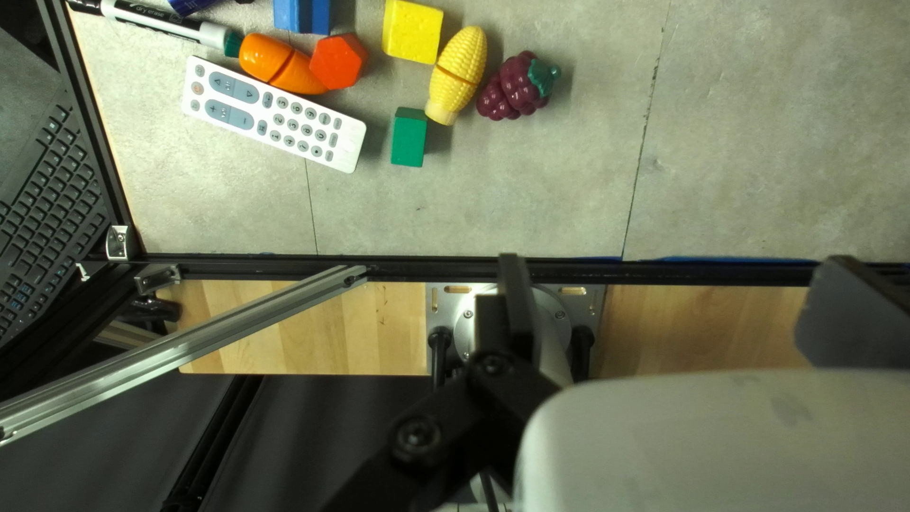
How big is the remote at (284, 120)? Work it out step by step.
True size ≈ 14.9 cm
Opposite edges: (185, 83), (360, 149)
Size in pixels = sqrt((360 - 185)^2 + (149 - 83)^2) = 187 px
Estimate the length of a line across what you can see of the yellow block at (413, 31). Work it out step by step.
True size ≈ 4.3 cm
Opposite edges: (383, 27), (439, 35)
Size in pixels = sqrt((439 - 383)^2 + (35 - 27)^2) = 57 px
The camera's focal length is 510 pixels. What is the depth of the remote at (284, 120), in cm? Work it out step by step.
Distance from the camera = focal length * true size / size in pixels = 510 * 14.9 / 187 = 40.6 cm
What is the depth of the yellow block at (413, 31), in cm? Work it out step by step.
Distance from the camera = focal length * true size / size in pixels = 510 * 4.3 / 57 = 38.5 cm
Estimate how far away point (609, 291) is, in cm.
53.2
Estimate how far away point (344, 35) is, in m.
0.391
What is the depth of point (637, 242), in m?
0.502
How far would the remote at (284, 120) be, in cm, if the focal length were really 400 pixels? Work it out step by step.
Distance from the camera = focal length * true size / size in pixels = 400 * 14.9 / 187 = 31.9 cm
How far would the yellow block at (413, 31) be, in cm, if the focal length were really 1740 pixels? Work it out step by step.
Distance from the camera = focal length * true size / size in pixels = 1740 * 4.3 / 57 = 131.3 cm
